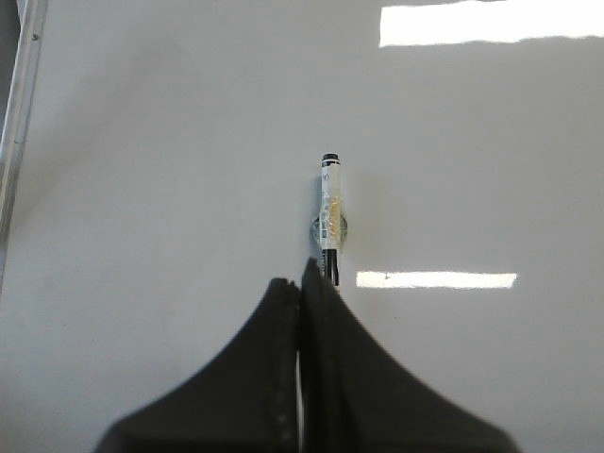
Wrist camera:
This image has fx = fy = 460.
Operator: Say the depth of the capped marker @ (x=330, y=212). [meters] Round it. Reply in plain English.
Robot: The camera sees the capped marker @ (x=330, y=212) at a depth of 0.37m.
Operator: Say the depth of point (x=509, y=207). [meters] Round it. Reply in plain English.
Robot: The camera sees point (x=509, y=207) at a depth of 0.39m.
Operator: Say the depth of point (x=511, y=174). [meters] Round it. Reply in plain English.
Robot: The camera sees point (x=511, y=174) at a depth of 0.39m.
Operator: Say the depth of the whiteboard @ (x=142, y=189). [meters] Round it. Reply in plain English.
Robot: The camera sees the whiteboard @ (x=142, y=189) at a depth of 0.41m.
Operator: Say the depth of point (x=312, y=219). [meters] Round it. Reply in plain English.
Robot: The camera sees point (x=312, y=219) at a depth of 0.39m.
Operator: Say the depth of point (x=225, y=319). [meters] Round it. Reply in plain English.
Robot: The camera sees point (x=225, y=319) at a depth of 0.38m.
